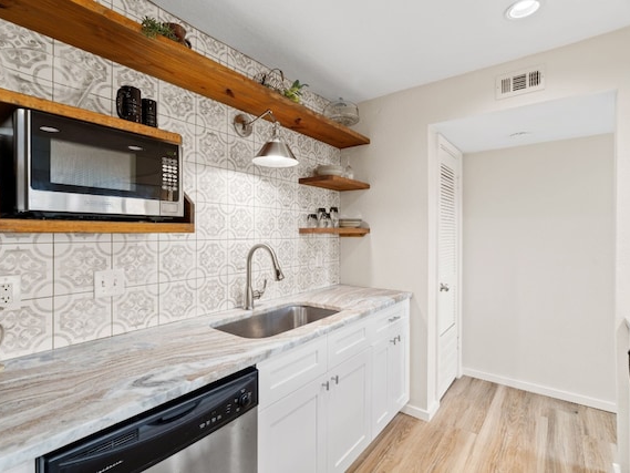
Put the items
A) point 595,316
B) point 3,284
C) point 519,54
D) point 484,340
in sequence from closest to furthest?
point 3,284 → point 519,54 → point 595,316 → point 484,340

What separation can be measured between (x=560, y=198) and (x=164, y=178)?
10.1ft

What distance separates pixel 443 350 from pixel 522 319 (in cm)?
80

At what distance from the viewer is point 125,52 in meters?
1.36

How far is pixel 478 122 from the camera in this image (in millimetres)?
2396

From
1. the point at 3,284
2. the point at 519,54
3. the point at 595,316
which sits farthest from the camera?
the point at 595,316

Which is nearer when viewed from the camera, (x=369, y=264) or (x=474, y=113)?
(x=474, y=113)

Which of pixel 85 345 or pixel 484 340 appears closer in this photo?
pixel 85 345

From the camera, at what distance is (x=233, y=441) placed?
118cm

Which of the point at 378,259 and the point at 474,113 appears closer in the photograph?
the point at 474,113

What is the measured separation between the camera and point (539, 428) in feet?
7.87

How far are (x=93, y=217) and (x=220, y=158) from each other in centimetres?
87

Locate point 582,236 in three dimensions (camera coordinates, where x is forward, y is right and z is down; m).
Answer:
(2.72, 2.18, 0.00)

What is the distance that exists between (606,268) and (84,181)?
3.46m

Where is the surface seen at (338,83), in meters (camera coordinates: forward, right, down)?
(2.48, 0.17, -1.16)

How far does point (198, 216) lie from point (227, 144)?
0.48 meters

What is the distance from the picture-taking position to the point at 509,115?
2264mm

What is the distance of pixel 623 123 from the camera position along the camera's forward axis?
182 centimetres

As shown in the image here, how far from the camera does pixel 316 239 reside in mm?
2693

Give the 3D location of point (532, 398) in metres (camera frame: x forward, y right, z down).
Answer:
(2.84, 1.85, 1.38)

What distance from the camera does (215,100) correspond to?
1855 millimetres

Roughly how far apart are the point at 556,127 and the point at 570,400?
87.1 inches

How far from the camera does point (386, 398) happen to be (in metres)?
2.24
